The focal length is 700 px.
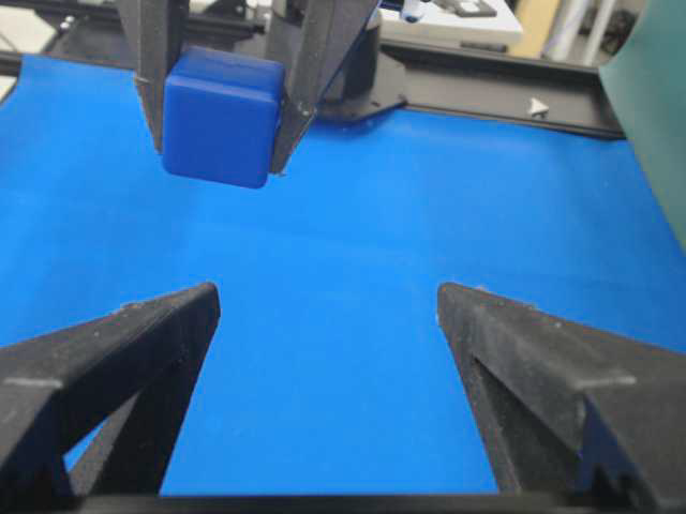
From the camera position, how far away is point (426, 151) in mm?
733

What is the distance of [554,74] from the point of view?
2.977ft

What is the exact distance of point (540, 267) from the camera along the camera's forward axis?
0.62m

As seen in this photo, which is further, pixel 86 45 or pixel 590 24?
pixel 590 24

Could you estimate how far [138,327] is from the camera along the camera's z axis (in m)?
0.12

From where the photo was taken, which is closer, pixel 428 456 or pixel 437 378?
pixel 428 456

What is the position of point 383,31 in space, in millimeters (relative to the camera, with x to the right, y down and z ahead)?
(71, -368, 1093)

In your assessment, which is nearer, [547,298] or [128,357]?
[128,357]

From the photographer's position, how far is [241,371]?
0.48 m

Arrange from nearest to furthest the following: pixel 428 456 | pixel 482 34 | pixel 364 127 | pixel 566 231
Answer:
1. pixel 428 456
2. pixel 566 231
3. pixel 364 127
4. pixel 482 34

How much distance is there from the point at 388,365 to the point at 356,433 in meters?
0.07

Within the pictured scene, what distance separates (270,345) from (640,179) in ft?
1.57

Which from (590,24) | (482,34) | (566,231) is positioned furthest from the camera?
(590,24)

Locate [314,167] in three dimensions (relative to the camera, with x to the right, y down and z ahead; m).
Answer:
(-0.023, -0.096, 0.683)

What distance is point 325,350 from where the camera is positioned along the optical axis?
0.51 metres

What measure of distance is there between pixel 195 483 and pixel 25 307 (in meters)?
0.18

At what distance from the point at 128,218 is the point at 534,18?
2576 mm

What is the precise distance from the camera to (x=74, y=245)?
0.55m

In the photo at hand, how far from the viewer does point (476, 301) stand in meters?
0.14

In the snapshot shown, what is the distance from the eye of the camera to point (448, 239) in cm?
63.1

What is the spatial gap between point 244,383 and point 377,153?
329 mm

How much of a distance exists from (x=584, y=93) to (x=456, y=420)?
58.1 cm

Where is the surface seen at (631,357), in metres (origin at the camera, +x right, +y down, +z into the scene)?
(0.042, 0.013, 0.101)
